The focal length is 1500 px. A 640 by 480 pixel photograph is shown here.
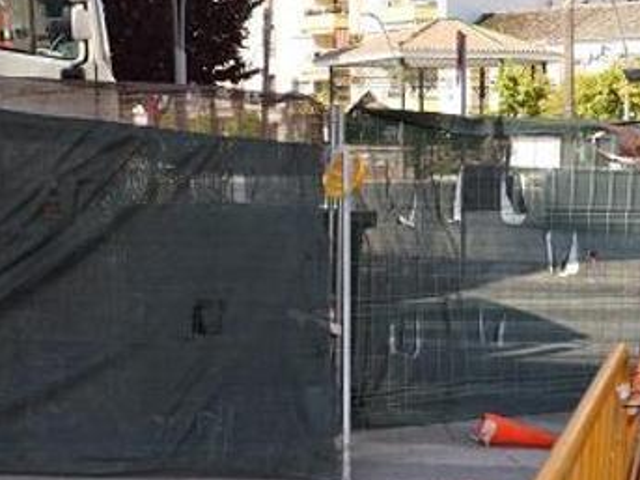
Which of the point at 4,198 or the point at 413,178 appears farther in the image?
the point at 413,178

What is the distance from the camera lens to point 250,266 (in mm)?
7698

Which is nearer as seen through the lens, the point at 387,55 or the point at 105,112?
the point at 105,112

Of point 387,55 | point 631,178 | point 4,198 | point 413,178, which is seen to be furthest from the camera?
point 387,55

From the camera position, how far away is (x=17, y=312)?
771cm

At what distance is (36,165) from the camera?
7.69 metres

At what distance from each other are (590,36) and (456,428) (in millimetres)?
69347

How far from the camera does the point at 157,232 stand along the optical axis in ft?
25.3

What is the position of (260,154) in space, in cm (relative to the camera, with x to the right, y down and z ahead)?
(-30, -44, 764)

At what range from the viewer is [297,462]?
7.73 meters

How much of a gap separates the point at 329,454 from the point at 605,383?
4265 millimetres

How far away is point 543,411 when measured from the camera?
390 inches

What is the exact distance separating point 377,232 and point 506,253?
1.25 meters

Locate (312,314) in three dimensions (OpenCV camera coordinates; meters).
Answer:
(-0.04, 0.38, 7.69)

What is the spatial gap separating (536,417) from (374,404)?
129cm

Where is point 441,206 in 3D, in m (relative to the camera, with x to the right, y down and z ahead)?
(0.75, -0.21, 9.25)

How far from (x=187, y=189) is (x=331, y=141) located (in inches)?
30.9

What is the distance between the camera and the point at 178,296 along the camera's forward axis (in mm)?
7710

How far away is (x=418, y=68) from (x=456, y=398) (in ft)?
74.7

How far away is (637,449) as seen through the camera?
199 inches

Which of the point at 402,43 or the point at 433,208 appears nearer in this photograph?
the point at 433,208

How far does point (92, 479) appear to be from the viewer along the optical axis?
7729 millimetres

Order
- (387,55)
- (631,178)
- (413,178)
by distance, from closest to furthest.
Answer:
(413,178) → (631,178) → (387,55)
